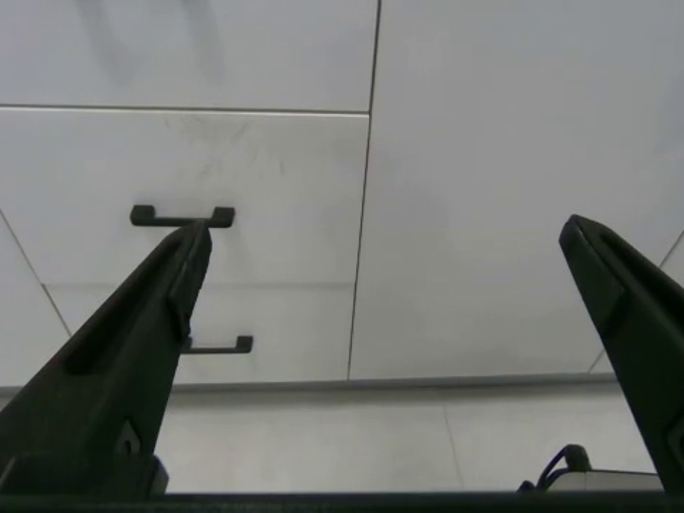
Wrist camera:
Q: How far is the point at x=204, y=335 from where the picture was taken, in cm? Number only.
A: 62
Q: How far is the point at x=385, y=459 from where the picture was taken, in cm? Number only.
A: 72
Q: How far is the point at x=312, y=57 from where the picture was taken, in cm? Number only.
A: 39
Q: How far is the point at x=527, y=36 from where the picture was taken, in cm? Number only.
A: 39
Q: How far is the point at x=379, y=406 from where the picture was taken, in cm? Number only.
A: 77
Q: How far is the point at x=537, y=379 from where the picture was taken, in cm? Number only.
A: 80
